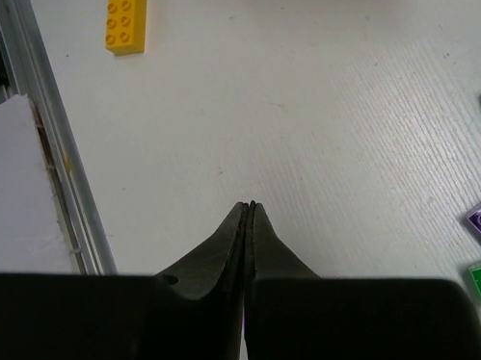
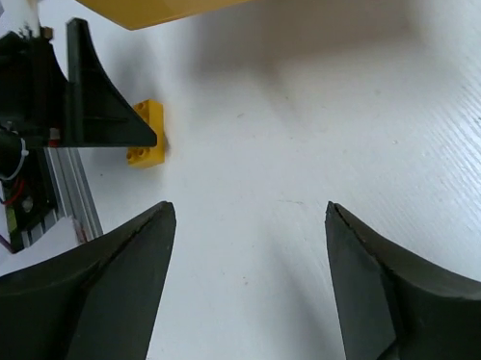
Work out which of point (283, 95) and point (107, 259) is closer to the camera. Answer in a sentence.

It's point (107, 259).

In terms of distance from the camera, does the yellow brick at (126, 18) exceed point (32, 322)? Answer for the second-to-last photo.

Yes

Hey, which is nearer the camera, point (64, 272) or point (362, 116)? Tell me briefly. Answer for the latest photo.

point (64, 272)

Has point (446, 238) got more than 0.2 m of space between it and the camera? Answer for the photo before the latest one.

Yes

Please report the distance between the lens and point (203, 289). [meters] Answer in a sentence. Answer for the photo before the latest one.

It's 0.070 m away.

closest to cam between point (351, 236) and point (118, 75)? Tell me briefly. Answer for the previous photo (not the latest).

Point (351, 236), by the look of it.

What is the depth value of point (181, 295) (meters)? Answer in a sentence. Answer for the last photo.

The camera is 0.344 m from point (181, 295).

